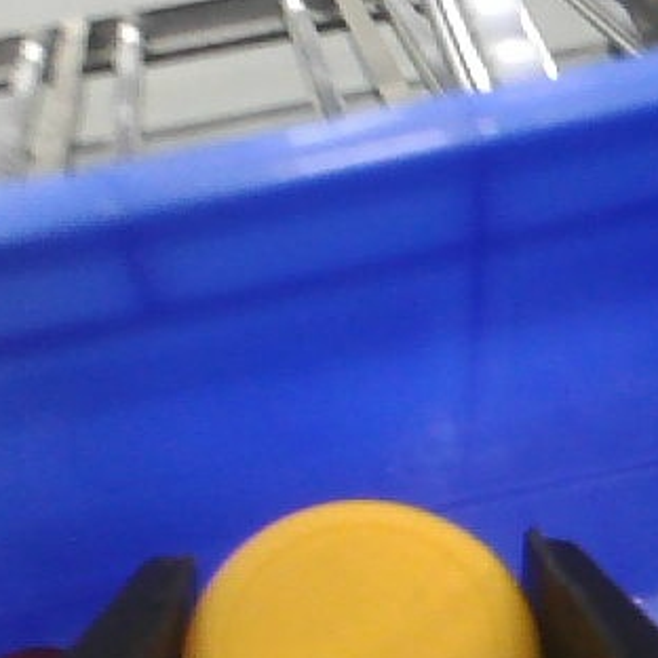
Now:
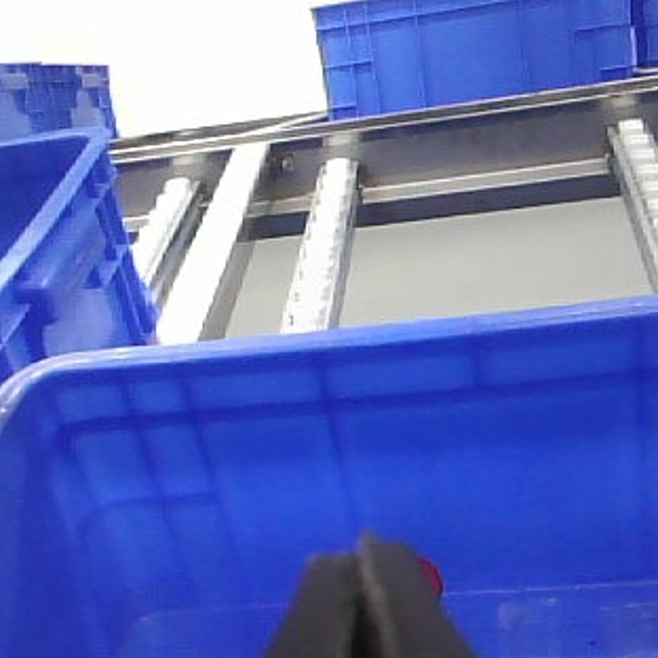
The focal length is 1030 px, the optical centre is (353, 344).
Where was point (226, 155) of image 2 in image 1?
out of view
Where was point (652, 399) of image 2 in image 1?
[499, 279]
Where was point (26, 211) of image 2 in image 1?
out of view
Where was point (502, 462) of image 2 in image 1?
[223, 411]
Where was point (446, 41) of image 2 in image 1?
out of view
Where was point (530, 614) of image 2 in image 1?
hidden
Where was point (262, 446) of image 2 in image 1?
out of view
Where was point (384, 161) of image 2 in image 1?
out of view
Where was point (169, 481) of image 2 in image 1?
out of view
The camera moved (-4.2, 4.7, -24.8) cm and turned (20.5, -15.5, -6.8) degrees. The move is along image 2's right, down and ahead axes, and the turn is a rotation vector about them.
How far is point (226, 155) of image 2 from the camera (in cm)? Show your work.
Match in image 1: out of view, so can't triangulate
Depth ≈ 109.4 cm
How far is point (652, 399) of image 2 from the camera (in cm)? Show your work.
Match in image 1: (499, 279)
Lens distortion: small
Without the rotation = (499, 279) rotated by (-20.5, 15.5, 6.8) degrees = (804, 708)
Parallax in y = 708 − 399 = 309 px
Pixels from centre = 708 − 344 = 364 px
Depth = (focal length × move down − pixels from centre × move ahead) / parallax = (1030 × 4.7 − 364 × (-24.8)) / 309 = (4841 − (-9027.2)) / 309 = 13868.2 / 309 = 44.9 cm
